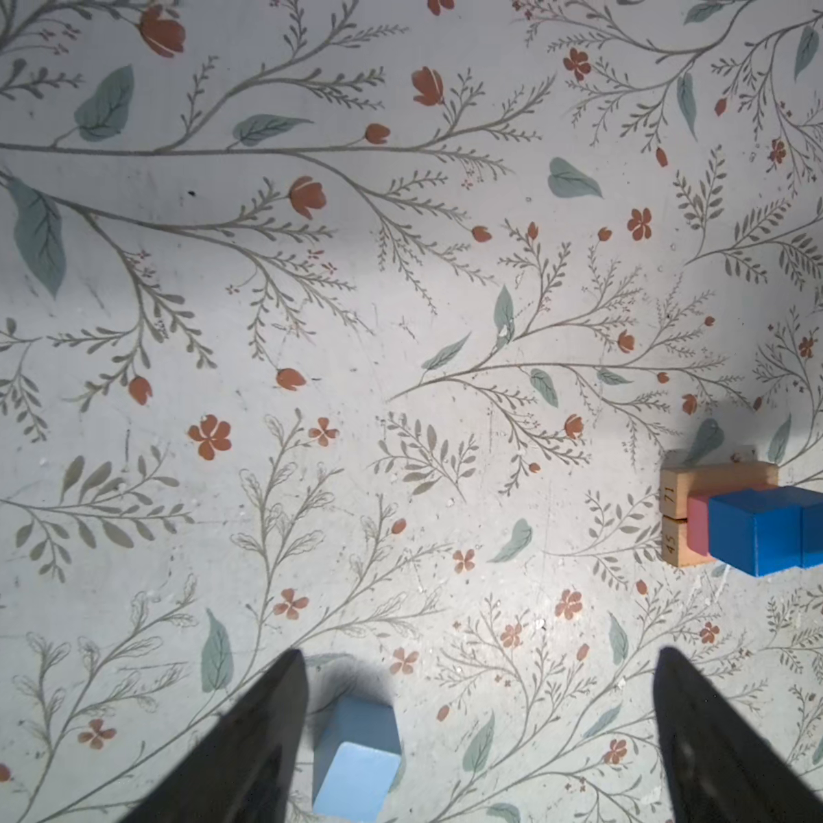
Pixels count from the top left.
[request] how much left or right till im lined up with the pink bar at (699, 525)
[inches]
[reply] 4.8 inches to the right.
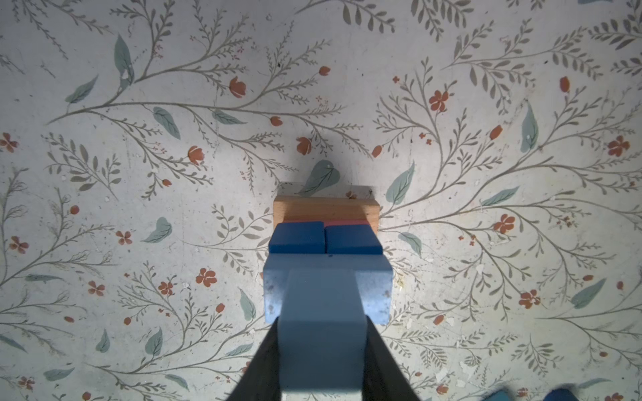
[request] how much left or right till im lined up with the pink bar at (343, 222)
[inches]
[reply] 0.6 inches to the right.
